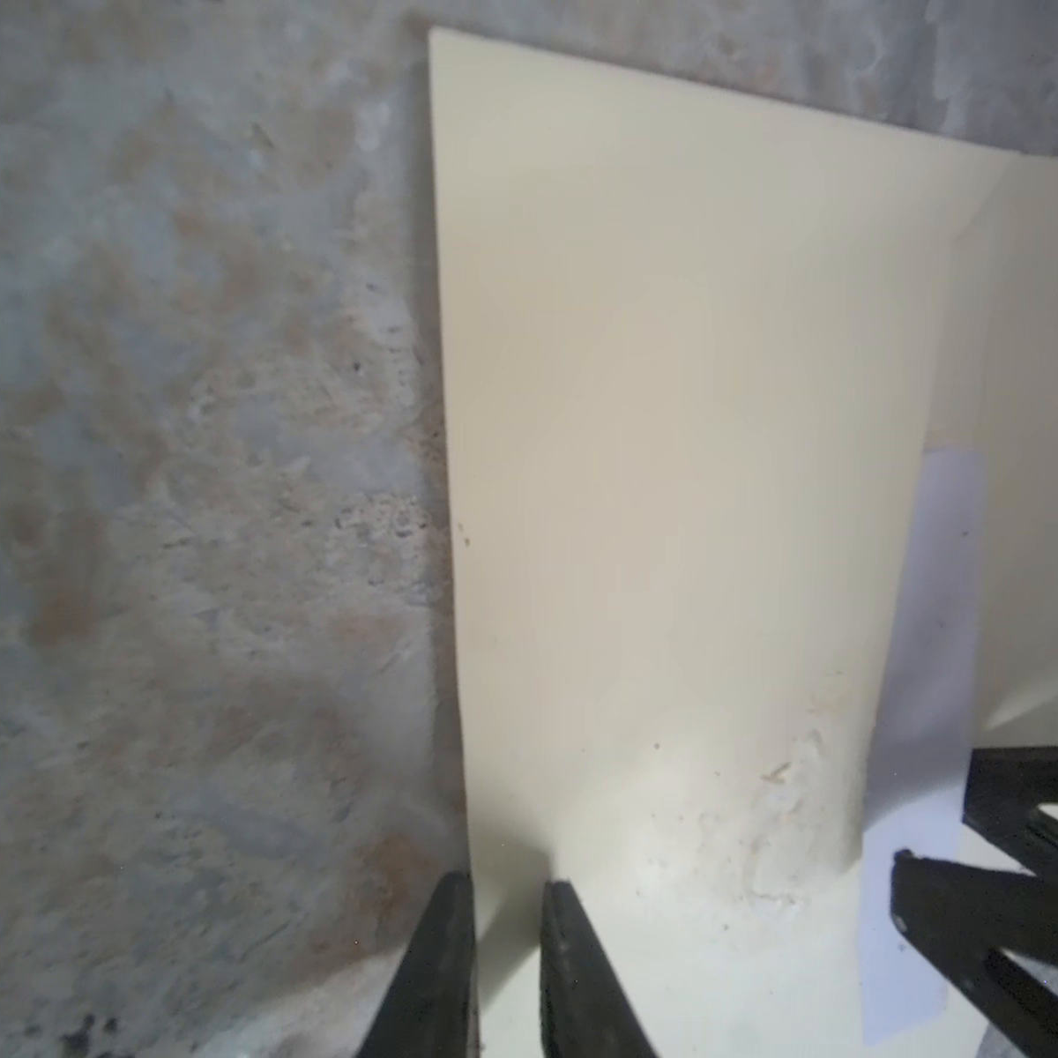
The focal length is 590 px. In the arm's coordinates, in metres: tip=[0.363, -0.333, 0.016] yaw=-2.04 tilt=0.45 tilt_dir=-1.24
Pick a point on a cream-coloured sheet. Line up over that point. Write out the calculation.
Cream-coloured sheet: pixel (716, 292)
Spot straight below the gripper: (496, 890)
Gap right in the picture ≈ 0.034 m
Gap up in the picture ≈ 0.089 m
Picture right, in the arm's axes = (cos(yaw), sin(yaw)) = (cos(-2.04), sin(-2.04)) = (-0.452, -0.892)
Picture up, in the arm's axes = (-sin(yaw), cos(yaw)) = (0.892, -0.452)
Move = gap right × picture right + gap up × picture up = 0.034 × (-0.452, -0.892) + 0.089 × (0.892, -0.452) = (0.064, -0.071) m
New position = tip + move = (0.363, -0.333) + (0.064, -0.071) = (0.427, -0.404) m
Length of the move = √(0.064² + (-0.071)²) = 0.096 m
Lined up before the move (within 0.02 m)? 0.096 ≥ 0.02, so no
